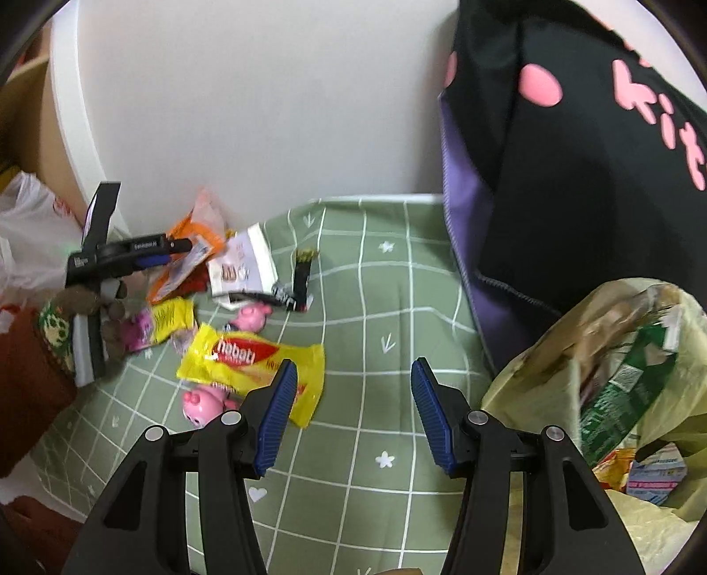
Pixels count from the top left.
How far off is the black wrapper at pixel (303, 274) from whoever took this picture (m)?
0.280 m
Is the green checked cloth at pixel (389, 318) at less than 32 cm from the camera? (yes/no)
Yes
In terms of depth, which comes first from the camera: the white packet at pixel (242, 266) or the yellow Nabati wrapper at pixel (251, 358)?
The yellow Nabati wrapper
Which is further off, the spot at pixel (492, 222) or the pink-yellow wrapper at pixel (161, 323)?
The pink-yellow wrapper at pixel (161, 323)
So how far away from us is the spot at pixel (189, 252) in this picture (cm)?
31.5 cm
